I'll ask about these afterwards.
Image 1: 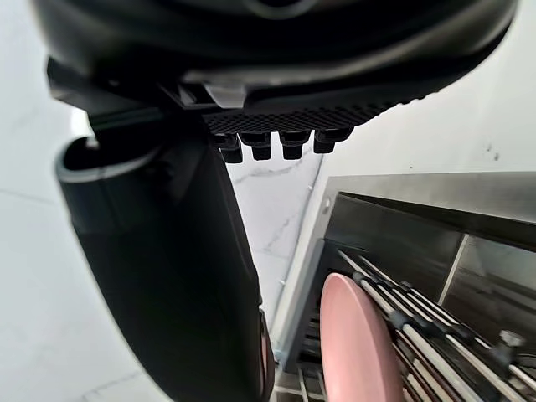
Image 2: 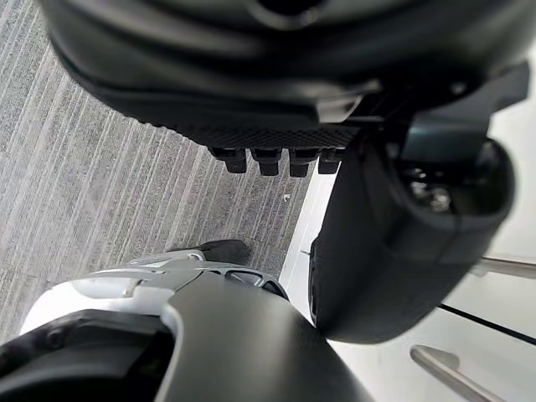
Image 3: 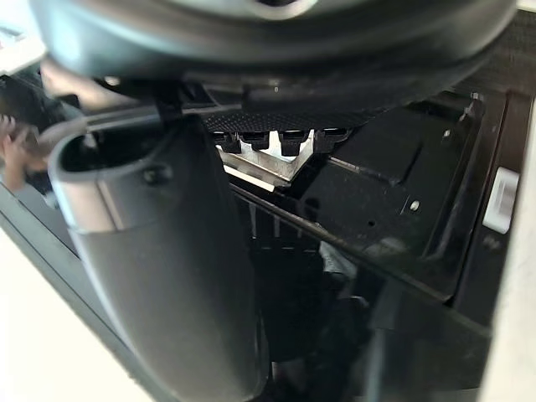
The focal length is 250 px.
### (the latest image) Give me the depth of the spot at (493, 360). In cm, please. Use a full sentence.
The z-distance from the camera to the spot at (493, 360) is 12 cm.

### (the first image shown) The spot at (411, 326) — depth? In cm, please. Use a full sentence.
The estimated depth of the spot at (411, 326) from the camera is 18 cm.

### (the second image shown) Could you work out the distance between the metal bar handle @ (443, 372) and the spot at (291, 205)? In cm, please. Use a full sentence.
The Euclidean distance from the metal bar handle @ (443, 372) to the spot at (291, 205) measures 48 cm.

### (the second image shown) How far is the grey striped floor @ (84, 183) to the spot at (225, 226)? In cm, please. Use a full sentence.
In the real scene, the grey striped floor @ (84, 183) and the spot at (225, 226) are separated by 30 cm, point to point.

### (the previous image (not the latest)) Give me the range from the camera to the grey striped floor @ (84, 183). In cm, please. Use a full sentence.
The distance between the lens and the grey striped floor @ (84, 183) is 52 cm.

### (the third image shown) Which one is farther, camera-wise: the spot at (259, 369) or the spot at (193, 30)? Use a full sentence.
Of the spot at (259, 369) and the spot at (193, 30), the one farther from the camera is the spot at (259, 369).

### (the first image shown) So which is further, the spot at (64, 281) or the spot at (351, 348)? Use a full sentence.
Seen from the camera, of the spot at (64, 281) and the spot at (351, 348) the further one is the spot at (64, 281).

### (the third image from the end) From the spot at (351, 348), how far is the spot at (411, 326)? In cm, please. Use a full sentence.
Measured point to point, the spot at (351, 348) and the spot at (411, 326) are 13 cm apart.

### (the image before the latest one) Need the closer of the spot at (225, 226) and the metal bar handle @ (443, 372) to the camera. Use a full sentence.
For the spot at (225, 226) versus the metal bar handle @ (443, 372), closer to the camera is the metal bar handle @ (443, 372).

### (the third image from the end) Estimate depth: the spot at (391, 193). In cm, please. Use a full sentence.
The range from the camera to the spot at (391, 193) is 21 cm.

